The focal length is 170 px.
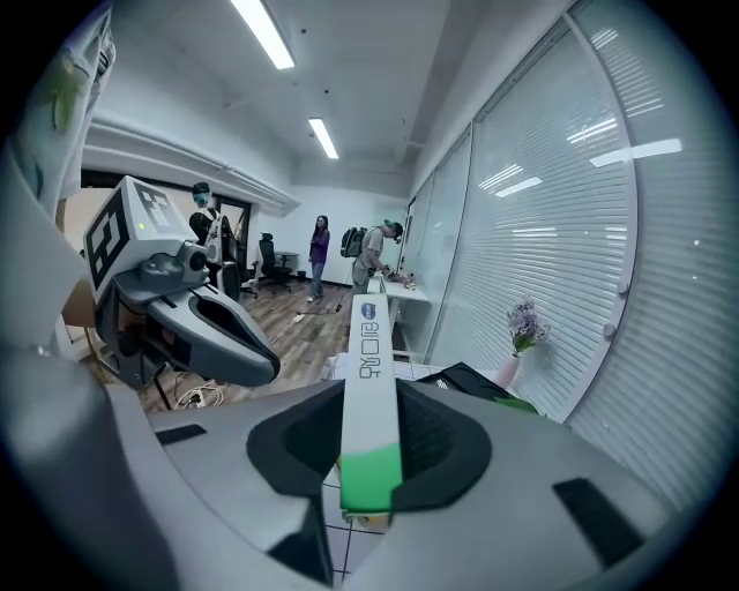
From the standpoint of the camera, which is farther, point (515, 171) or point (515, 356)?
point (515, 171)

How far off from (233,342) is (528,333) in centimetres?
63.3

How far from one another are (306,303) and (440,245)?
247.6 centimetres

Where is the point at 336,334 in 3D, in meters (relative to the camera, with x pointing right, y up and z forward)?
(-0.471, -0.507, 2.246)

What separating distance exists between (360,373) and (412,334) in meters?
2.04

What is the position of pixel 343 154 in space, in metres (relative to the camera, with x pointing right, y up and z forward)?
(-0.668, 3.294, 3.371)

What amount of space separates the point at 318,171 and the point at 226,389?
15.206 ft

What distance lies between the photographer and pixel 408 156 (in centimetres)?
322.5

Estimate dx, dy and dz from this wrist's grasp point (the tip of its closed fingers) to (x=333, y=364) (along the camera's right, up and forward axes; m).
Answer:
(-0.124, -0.176, 0.447)

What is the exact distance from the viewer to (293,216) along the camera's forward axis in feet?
12.85

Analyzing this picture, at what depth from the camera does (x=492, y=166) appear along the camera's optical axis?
0.78 metres

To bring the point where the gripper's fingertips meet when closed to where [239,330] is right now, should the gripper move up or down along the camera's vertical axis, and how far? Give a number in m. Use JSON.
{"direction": "up", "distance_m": 0.022}

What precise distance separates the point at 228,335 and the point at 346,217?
431.2cm

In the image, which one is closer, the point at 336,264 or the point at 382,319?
the point at 382,319

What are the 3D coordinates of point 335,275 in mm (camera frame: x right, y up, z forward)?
(-912, 509, 4243)

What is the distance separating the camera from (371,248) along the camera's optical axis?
6.645ft

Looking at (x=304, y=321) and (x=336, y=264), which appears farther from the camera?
(x=336, y=264)

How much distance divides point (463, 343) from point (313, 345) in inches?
61.75

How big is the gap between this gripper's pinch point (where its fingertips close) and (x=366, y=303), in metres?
0.05

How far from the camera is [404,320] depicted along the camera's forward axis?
253.8 centimetres

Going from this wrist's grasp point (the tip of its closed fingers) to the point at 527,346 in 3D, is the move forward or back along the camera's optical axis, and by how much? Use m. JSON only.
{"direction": "forward", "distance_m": 0.320}

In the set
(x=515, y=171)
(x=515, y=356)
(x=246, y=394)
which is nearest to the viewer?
(x=515, y=356)

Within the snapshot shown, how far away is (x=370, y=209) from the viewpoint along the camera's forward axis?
3.89 m

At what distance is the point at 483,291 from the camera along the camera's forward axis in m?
0.85

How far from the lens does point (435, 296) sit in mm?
1497

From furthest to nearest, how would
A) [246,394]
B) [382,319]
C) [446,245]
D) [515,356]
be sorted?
1. [446,245]
2. [246,394]
3. [515,356]
4. [382,319]

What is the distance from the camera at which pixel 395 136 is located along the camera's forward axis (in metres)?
2.57
